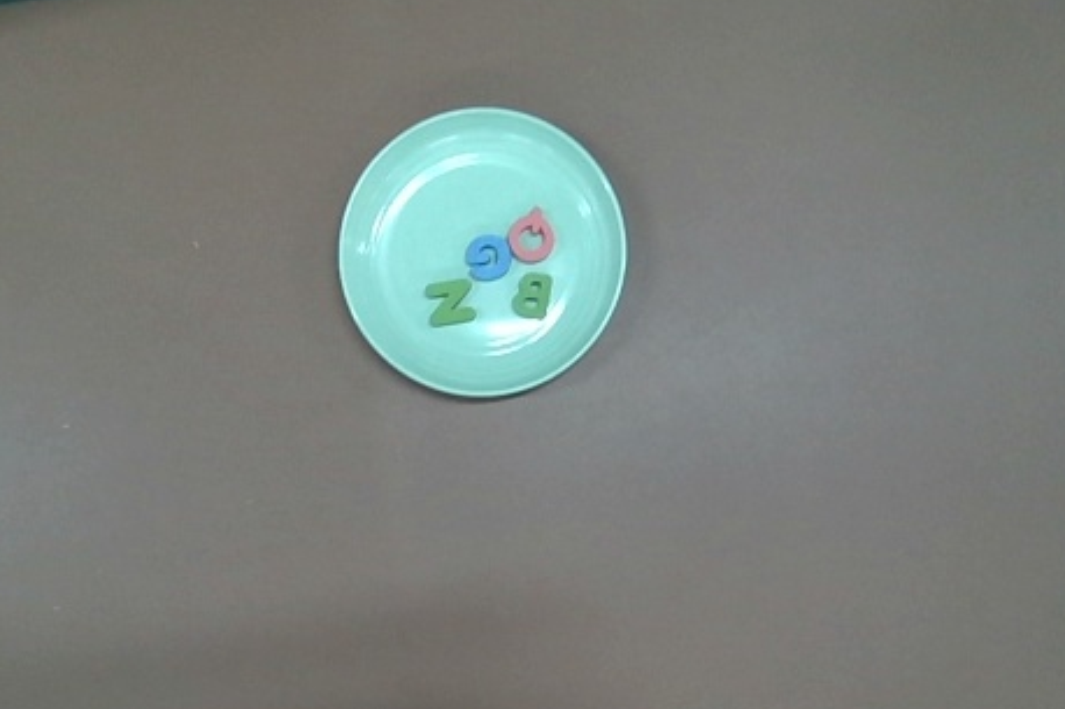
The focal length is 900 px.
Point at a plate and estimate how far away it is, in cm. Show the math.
Position in the image: (482, 233)
Edges: (340, 253), (626, 253)
Size in the image = 626 − 340 = 286 px
True size ≈ 19.8 cm
Distance = focal length × true size / size in the image = 900 × 19.8 / 286 = 62.3 cm
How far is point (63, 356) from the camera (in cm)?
65.7
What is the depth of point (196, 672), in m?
0.658
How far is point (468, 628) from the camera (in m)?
0.648
